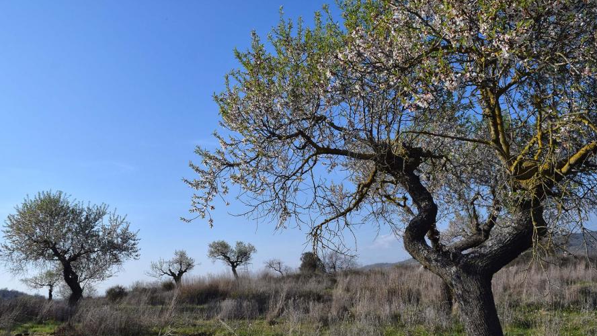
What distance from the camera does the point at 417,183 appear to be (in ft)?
24.9

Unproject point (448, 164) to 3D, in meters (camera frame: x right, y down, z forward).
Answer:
(4.07, -0.08, 10.47)

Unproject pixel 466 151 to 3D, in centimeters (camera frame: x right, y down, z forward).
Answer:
(446, -44, 1023)

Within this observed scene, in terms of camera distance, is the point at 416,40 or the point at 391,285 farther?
the point at 391,285

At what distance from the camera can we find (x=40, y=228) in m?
24.3

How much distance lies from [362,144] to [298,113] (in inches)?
54.7

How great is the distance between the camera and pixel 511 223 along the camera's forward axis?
667 cm

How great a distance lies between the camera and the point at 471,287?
6309 millimetres

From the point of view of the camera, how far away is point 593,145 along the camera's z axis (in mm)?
5573

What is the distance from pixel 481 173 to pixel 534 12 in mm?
6701

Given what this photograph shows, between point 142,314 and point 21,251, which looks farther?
point 21,251

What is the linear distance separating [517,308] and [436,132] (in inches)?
311

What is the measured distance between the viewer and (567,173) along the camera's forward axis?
245 inches

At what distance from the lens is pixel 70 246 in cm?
2476

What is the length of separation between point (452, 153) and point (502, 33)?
18.4 feet

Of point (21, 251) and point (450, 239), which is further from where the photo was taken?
point (21, 251)

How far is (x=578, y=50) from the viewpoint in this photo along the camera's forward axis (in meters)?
5.20

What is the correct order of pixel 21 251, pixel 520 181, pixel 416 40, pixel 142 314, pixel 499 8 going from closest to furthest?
1. pixel 499 8
2. pixel 416 40
3. pixel 520 181
4. pixel 142 314
5. pixel 21 251

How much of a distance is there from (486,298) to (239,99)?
567 centimetres

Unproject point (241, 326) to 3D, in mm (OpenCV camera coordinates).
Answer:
(-1855, 5127, 12235)

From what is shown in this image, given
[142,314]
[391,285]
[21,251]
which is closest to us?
[142,314]

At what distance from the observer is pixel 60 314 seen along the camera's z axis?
638 inches

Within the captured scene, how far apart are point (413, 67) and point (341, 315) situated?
9.39m
